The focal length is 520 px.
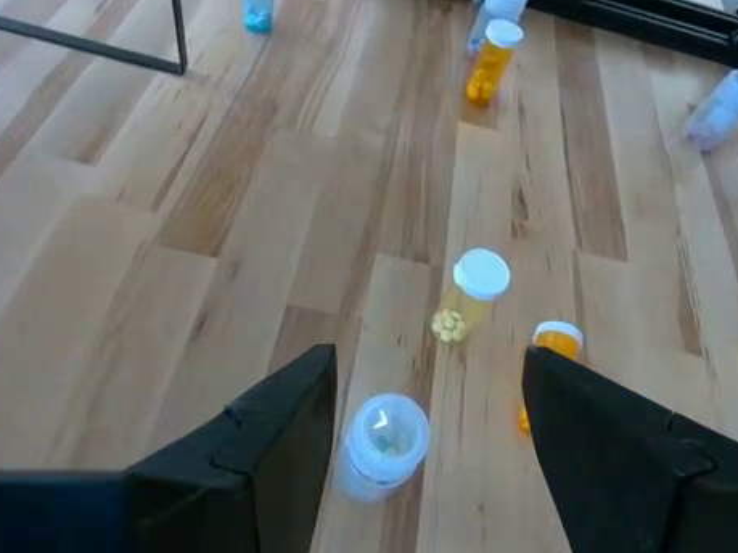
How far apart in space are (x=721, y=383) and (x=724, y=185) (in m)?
0.197

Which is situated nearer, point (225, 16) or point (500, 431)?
point (500, 431)

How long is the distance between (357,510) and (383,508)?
13 mm

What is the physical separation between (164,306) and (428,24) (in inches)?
13.84

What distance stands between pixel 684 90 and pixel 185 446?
1.903 feet

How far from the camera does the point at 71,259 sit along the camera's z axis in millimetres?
289

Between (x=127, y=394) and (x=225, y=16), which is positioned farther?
(x=225, y=16)

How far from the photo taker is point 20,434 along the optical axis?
0.786 feet

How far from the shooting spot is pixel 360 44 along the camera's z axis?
0.439 metres

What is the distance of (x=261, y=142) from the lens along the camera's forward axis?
35.9cm

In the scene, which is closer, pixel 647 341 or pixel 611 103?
pixel 647 341

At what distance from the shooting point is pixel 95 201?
12.26 inches

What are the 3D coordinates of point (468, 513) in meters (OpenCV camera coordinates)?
(0.049, 0.117, 0.253)

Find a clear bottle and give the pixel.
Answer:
(388, 442)

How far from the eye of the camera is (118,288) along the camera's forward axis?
0.285 m

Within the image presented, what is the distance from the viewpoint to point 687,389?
1.019 ft

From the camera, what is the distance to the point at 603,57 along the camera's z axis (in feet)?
1.643

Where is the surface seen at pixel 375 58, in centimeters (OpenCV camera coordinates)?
(0.6, -18.0, 43.2)
